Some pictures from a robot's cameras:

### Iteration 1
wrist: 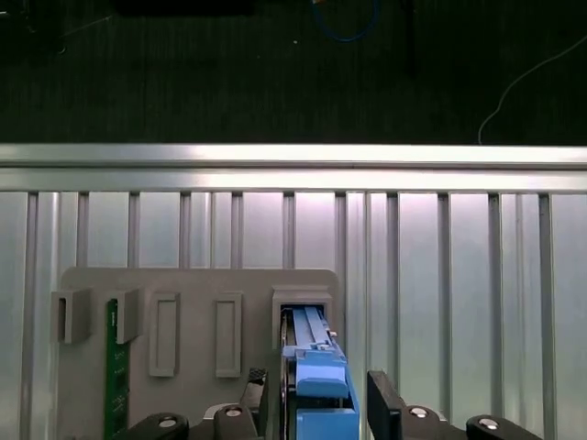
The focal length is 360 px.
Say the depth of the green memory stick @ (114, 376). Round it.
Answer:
25 cm from the camera.

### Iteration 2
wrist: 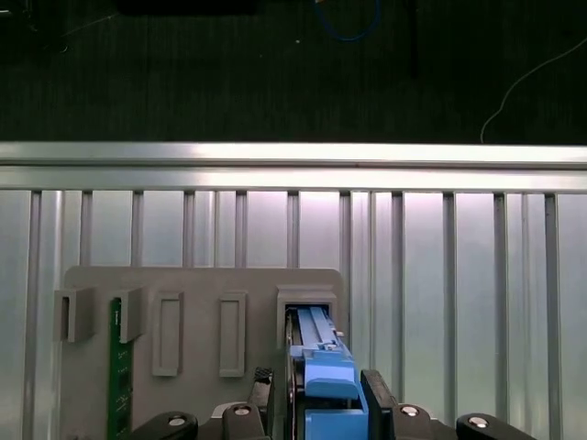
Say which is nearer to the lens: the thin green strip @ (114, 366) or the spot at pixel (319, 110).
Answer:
The thin green strip @ (114, 366), I think.

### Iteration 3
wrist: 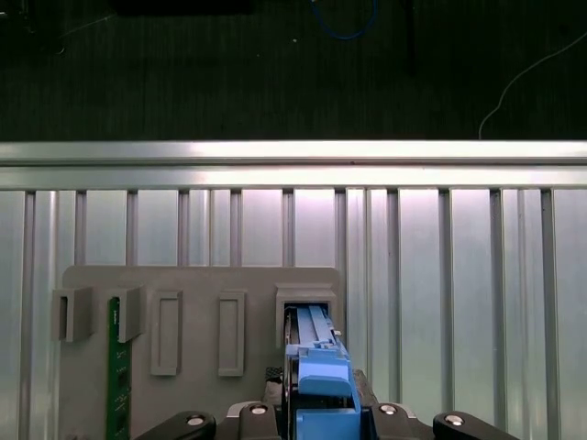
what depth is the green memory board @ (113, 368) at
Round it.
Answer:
The depth is 24 cm.
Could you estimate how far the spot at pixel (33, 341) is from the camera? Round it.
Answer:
27 cm, roughly.
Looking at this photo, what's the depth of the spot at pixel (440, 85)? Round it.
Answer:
About 108 cm from the camera.
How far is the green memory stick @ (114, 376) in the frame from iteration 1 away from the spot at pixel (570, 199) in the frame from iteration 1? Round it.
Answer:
Just about 36 cm.
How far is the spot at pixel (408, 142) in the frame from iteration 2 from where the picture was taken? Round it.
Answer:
I'd estimate 106 cm.
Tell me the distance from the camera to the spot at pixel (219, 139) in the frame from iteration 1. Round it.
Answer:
The depth is 105 cm.
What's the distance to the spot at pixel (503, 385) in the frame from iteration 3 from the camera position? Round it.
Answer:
27 cm, roughly.
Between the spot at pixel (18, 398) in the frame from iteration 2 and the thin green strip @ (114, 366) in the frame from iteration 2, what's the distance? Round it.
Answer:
I'd say 10 cm.
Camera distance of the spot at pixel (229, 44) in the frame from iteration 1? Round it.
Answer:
It's 107 cm away.
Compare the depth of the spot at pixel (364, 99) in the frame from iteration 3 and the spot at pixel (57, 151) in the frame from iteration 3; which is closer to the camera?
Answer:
Closer: the spot at pixel (57, 151) in the frame from iteration 3
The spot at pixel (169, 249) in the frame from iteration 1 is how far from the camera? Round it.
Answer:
Approximately 27 cm.
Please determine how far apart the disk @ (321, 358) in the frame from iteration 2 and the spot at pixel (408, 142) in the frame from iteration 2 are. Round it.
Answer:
About 103 cm, straight-line.
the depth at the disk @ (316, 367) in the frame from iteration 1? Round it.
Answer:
13 cm, roughly.
